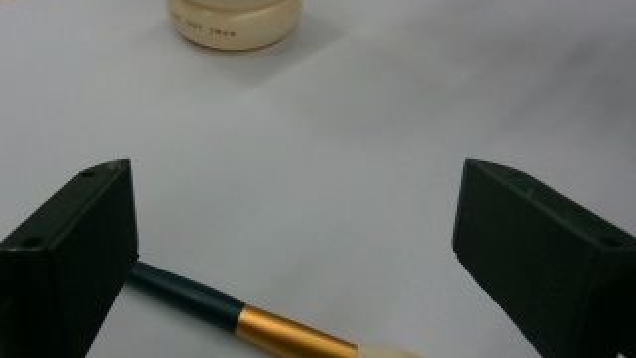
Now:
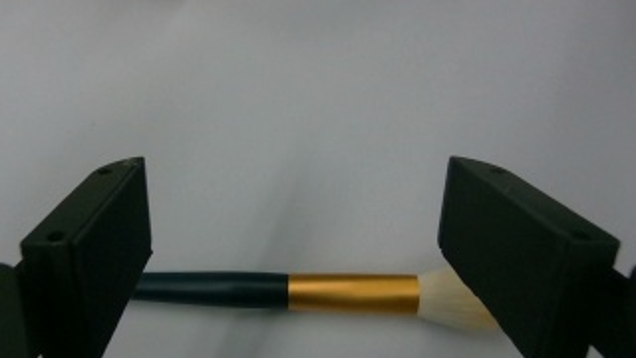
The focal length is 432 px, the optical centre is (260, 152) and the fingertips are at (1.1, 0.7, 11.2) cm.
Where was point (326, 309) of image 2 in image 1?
[267, 346]
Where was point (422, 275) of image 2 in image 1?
[361, 347]
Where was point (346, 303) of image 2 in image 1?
[285, 345]
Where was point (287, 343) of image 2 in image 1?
out of view
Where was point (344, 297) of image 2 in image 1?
[286, 339]
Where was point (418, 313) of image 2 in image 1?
out of view
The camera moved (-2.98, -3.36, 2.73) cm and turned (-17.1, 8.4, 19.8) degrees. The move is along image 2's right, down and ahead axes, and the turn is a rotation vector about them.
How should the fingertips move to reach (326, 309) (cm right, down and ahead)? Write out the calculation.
Match in image 1: (267, 346)
Lens distortion: small
Without the rotation = (267, 346) rotated by (17.1, -8.4, -19.8) degrees = (245, 206)
Shift in y = 206 - 309 = -103 px
Pixels from centre = 206 - 152 = 54 px
Depth = (focal length * move down - pixels from centre * move ahead) / shift = (432 * (-3.36) - 54 * 2.73) / (-103) = (-1451.52 - 147.42) / (-103) = -1598.94 / (-103) = 15.5 cm
Right of the camera = (x - centre x) * depth / focal length = (326 - 260) * 15.5 / 432 = 2.4 cm
Down from the camera = (y - centre y) * depth / focal length = (309 - 152) * 15.5 / 432 = 5.6 cm
From the fingertips = (right, down, depth) - fingertips = (2.4, 5.6, 15.5) - (1.1, 0.7, 11.2) = (1.3, 4.9, 4.3) cm
Is that point where the fingertips would close? no
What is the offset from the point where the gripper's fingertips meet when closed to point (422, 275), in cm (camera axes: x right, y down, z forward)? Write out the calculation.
Match in image 1: (361, 347)
Lens distortion: small
Without the rotation = (361, 347) rotated by (17.1, -8.4, -19.8) degrees = (325, 175)
Shift in y = 175 - 275 = -100 px
Pixels from centre = 175 - 152 = 23 px
Depth = (focal length * move down - pixels from centre * move ahead) / shift = (432 * (-3.36) - 23 * 2.73) / (-100) = (-1451.52 - 62.79) / (-100) = -1514.31 / (-100) = 15.1 cm
Right of the camera = (x - centre x) * depth / focal length = (422 - 260) * 15.1 / 432 = 5.7 cm
Down from the camera = (y - centre y) * depth / focal length = (275 - 152) * 15.1 / 432 = 4.3 cm
From the fingertips = (right, down, depth) - fingertips = (5.7, 4.3, 15.1) - (1.1, 0.7, 11.2) = (4.6, 3.6, 3.9) cm
Is that point where the fingertips would close? no
